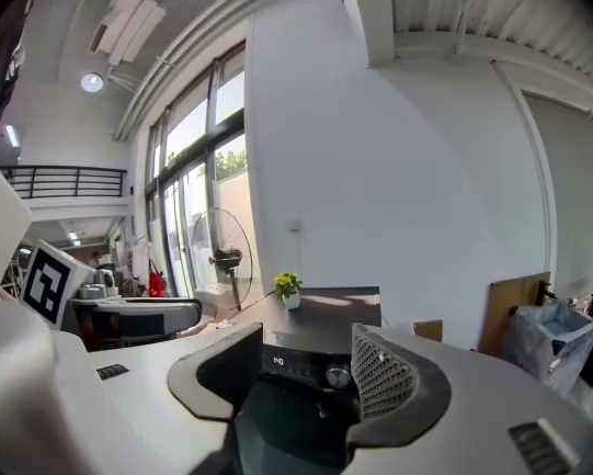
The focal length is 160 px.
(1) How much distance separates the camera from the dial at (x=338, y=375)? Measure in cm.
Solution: Close to 33.2 cm.
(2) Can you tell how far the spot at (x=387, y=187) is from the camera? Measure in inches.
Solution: It's roughly 37.4 in from the lens.
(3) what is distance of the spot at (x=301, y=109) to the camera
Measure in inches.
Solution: About 45.3 in from the camera.
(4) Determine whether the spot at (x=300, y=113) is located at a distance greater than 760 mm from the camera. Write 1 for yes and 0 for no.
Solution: 1
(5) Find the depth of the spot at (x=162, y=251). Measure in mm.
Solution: Estimated at 2858 mm.
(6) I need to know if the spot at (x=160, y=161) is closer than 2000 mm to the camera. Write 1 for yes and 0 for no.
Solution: 0
